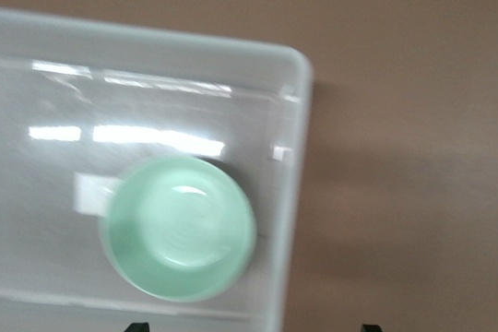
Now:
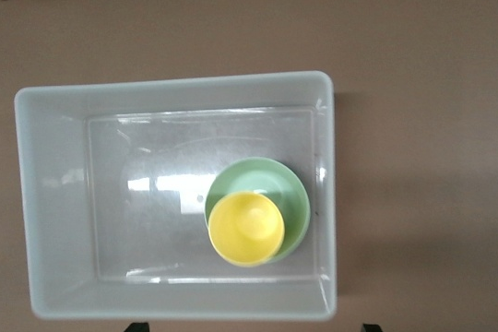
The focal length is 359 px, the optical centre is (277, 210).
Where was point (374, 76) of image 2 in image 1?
[361, 68]
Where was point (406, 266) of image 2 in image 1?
[362, 313]
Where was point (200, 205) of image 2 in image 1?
[103, 205]
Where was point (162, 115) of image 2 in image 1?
[60, 69]
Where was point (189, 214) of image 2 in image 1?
[86, 214]
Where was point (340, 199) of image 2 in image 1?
[294, 222]
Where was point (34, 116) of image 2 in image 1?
out of view
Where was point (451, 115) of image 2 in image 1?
[446, 136]
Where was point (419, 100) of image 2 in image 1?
[411, 110]
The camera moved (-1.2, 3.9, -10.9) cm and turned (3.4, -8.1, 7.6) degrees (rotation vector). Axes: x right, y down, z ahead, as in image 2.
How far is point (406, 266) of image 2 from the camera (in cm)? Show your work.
Same point in image 1: (362, 313)
Lens distortion: small
With the camera's turn undone = (362, 313) rotated by (-3.4, 8.1, -7.6) degrees = (435, 326)
Shift in y = 326 - 266 = 60 px
Pixels from centre = 326 - 210 = 116 px
Depth = (focal length · move down - pixels from centre · move ahead) / shift = (359 · 3.9 - 116 · (-10.9)) / 60 = (1400.1 - (-1264.4)) / 60 = 2664.5 / 60 = 44.4 cm
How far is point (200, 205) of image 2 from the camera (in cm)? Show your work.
Same point in image 1: (103, 205)
Lens distortion: small
With the camera's turn undone = (103, 205) rotated by (-3.4, 8.1, -7.6) degrees = (164, 245)
Shift in y = 245 - 205 = 40 px
Pixels from centre = 245 - 210 = 35 px
Depth = (focal length · move down - pixels from centre · move ahead) / shift = (359 · 3.9 - 35 · (-10.9)) / 40 = (1400.1 - (-381.5)) / 40 = 1781.6 / 40 = 44.5 cm
